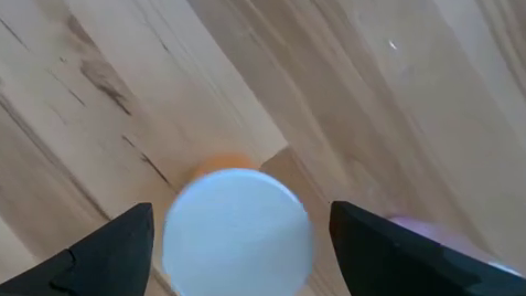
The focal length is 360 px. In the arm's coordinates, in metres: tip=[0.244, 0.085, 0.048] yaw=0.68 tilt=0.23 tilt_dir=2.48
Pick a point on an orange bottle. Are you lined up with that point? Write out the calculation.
Orange bottle: pixel (236, 242)
Where the gripper would land: (248, 217)
Offset right in the picture ≈ -0.005 m
Offset up in the picture ≈ -0.001 m
Picture right, in the arm's axes = (cos(yaw), sin(yaw)) = (cos(0.68), sin(0.68)) = (0.778, 0.629)
Picture up, in the arm's axes = (-sin(yaw), cos(yaw)) = (-0.629, 0.778)
Move = offset right × picture right + offset up × picture up = -0.005 × (0.778, 0.629) + (-0.001) × (-0.629, 0.778) = (-0.003, -0.004) m
Target = tip + move = (0.244, 0.085) + (-0.003, -0.004) = (0.241, 0.081) m
Length of the move = √((-0.003)² + (-0.004)²) = 0.005 m
Lined up (within 0.02 m)? 0.005 < 0.02, so yes
